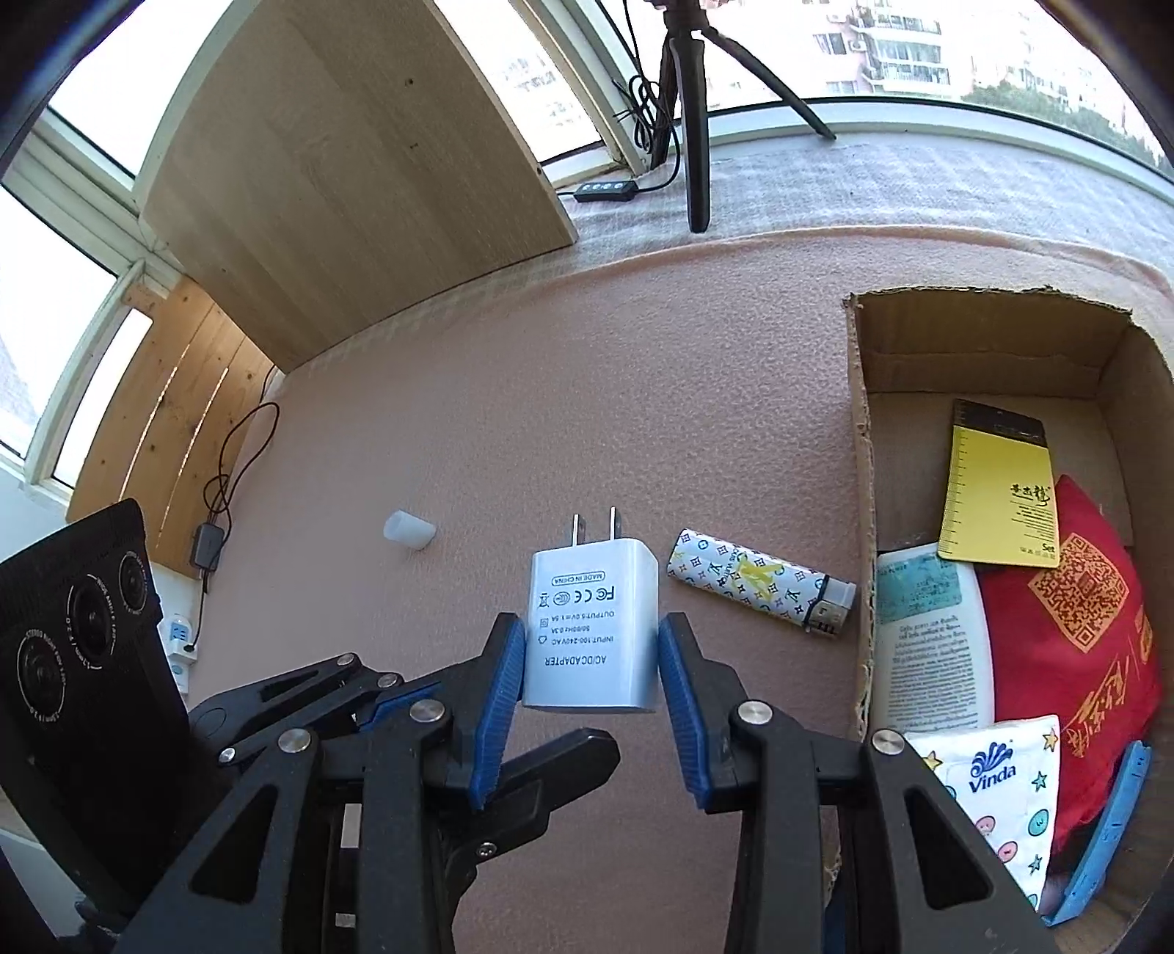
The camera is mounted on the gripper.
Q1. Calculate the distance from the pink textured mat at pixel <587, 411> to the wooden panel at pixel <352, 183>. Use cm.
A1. 34.0 cm

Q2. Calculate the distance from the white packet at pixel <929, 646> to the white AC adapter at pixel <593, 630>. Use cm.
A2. 10.9 cm

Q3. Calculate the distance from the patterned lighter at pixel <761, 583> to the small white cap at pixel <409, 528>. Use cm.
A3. 20.7 cm

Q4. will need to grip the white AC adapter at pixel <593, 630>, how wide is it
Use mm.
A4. 36 mm

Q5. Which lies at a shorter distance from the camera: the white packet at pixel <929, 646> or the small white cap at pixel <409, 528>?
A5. the white packet

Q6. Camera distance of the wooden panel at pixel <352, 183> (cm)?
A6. 30.3 cm

